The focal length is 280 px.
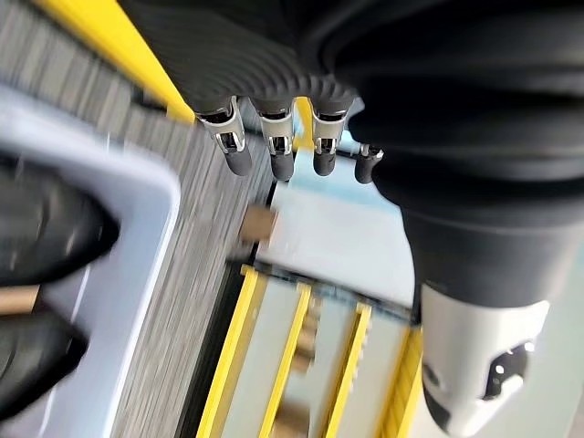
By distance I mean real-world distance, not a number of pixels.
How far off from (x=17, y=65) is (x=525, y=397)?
2464 mm

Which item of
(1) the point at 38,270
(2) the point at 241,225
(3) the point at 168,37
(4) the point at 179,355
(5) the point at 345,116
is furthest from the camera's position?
(2) the point at 241,225

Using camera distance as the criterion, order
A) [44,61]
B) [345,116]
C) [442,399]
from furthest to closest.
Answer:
[44,61]
[345,116]
[442,399]

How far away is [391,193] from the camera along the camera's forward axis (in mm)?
73

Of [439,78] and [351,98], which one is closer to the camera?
[439,78]

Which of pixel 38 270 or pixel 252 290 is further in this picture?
pixel 252 290

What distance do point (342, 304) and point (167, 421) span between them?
999 mm

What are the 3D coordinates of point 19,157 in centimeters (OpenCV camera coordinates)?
(-24.9, -7.0, 25.4)

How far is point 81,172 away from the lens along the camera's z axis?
306 millimetres

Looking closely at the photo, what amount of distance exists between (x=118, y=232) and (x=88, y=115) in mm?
540

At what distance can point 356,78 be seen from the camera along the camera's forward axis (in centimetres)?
6.3

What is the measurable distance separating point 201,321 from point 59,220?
1173 mm

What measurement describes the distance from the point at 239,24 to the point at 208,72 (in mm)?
24

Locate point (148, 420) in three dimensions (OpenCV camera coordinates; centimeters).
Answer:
(-60.5, 74.7, 115.6)

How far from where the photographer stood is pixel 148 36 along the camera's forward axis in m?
0.076

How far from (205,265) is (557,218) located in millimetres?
1330

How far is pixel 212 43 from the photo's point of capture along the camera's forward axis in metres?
0.072

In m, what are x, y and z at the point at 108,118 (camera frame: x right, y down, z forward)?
(-0.493, -0.304, 0.743)

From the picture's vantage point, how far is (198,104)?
0.360 ft

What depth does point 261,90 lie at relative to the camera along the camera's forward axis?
0.299 feet

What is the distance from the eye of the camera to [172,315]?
3.800ft

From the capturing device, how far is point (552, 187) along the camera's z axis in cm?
5.6

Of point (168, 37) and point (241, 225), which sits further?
point (241, 225)
